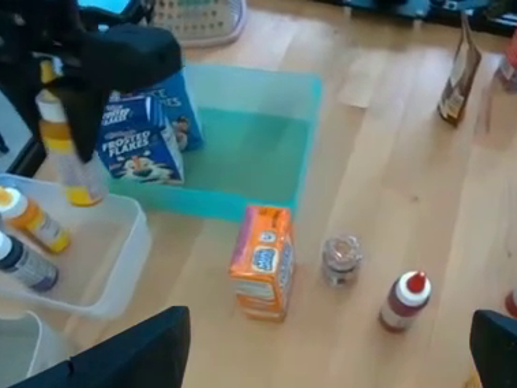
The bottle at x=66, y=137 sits 33.1 centimetres from the camera.
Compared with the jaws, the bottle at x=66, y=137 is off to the left.
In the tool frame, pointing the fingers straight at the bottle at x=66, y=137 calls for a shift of 17.8 centimetres left and 2.2 centimetres up.
